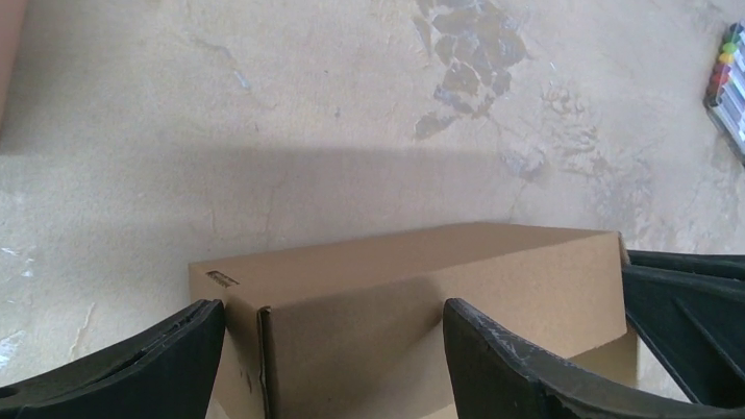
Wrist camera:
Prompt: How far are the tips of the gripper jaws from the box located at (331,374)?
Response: 23 millimeters

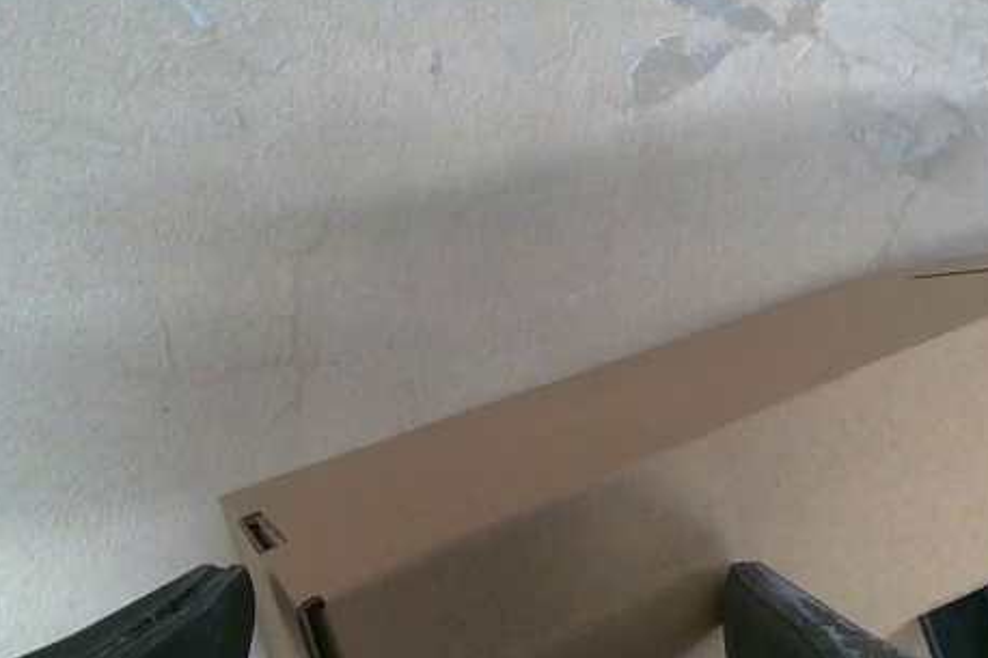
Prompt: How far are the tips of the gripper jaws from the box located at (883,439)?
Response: 73 millimeters

